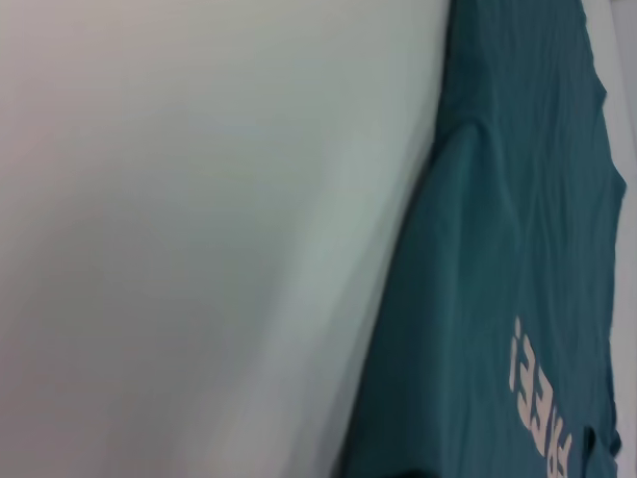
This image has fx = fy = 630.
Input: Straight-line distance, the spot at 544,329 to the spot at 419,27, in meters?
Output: about 0.246 meters
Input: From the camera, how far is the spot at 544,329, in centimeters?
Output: about 43.8 centimeters
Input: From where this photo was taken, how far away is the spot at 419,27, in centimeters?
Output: about 28.2 centimeters
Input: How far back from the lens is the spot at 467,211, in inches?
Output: about 11.1 inches
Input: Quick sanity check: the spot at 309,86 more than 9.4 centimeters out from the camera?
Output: yep
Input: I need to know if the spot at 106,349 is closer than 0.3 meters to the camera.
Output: yep
